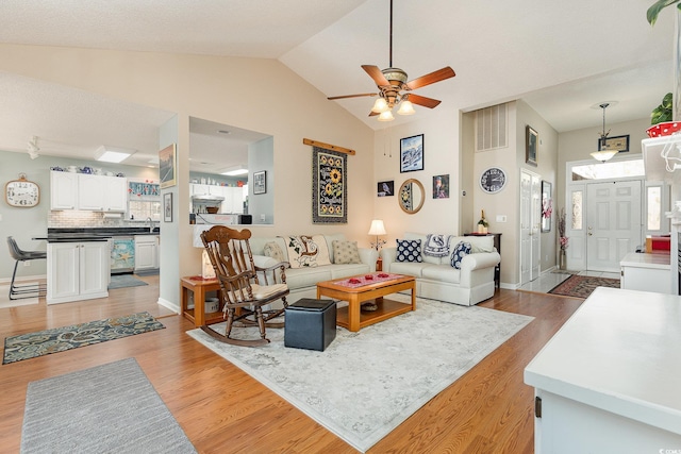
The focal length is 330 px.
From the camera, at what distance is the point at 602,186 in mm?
7293

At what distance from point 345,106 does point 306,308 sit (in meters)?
4.50

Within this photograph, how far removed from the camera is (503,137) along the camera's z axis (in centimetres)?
569

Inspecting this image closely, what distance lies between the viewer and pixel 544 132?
689 cm

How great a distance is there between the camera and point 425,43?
4.28 m

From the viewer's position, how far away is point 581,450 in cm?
63

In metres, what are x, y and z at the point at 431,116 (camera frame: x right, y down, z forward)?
(1.63, -1.98, 5.87)

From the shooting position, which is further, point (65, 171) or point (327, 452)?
point (65, 171)

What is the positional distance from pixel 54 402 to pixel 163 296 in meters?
2.55

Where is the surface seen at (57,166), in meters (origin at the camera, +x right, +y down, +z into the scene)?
(-5.75, -1.23, 6.66)

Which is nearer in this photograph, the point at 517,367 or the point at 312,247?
the point at 517,367

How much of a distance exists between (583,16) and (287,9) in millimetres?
3147

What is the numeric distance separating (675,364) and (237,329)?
3.42 meters

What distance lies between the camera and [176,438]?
174 centimetres

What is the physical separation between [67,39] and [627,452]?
15.4 feet

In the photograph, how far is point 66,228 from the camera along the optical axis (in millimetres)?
6691

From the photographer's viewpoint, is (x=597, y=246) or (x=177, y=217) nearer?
(x=177, y=217)

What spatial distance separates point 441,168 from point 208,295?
4274 millimetres

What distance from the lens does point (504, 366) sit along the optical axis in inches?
103

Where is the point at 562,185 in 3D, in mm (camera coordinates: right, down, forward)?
(5268, -985, 7773)

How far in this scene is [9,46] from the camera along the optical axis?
120 inches

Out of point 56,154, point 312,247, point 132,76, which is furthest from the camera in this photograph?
point 56,154

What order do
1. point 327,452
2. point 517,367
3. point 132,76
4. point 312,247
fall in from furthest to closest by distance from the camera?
point 312,247
point 132,76
point 517,367
point 327,452
